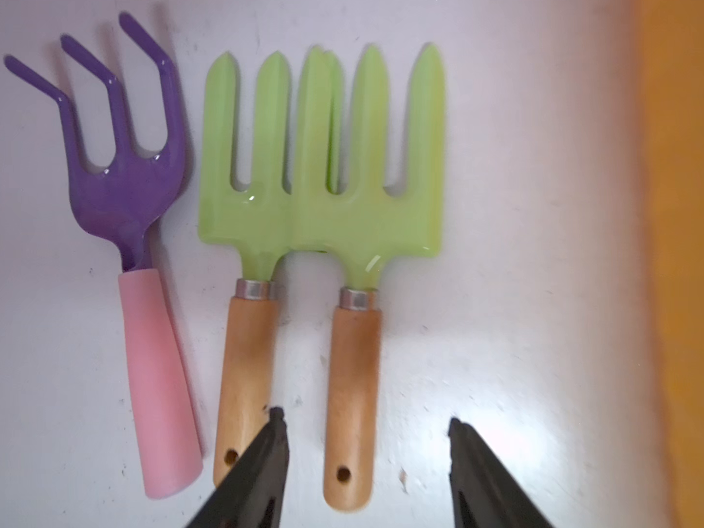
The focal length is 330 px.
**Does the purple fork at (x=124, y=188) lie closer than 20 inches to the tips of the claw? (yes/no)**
Yes

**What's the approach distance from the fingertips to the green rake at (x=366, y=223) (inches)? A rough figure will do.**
3 inches

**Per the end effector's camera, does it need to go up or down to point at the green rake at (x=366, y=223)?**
Up

